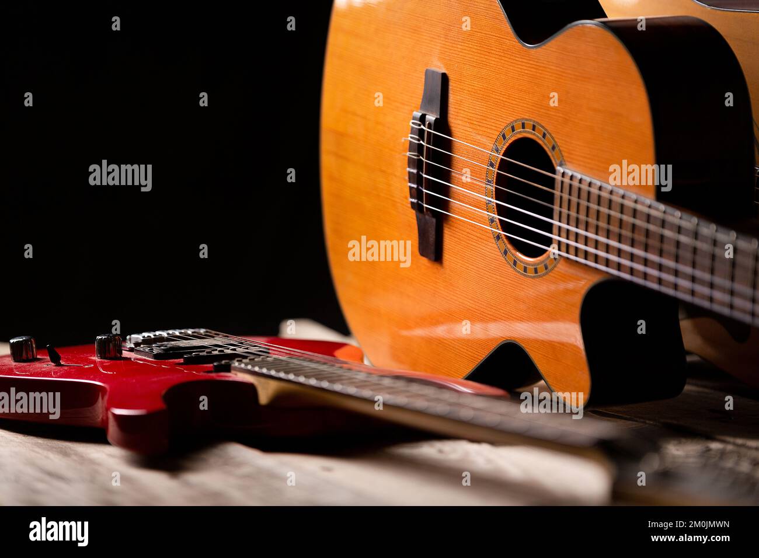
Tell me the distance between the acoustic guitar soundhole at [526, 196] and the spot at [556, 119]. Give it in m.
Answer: 0.072 metres.
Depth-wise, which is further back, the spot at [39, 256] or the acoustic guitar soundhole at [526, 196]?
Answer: The spot at [39, 256].
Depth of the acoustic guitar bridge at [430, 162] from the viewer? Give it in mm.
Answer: 1250 millimetres.
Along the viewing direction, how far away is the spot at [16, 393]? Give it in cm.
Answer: 116.3 centimetres.
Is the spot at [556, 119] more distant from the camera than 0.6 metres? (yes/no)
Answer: Yes.
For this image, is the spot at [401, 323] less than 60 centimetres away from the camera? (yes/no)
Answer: No.
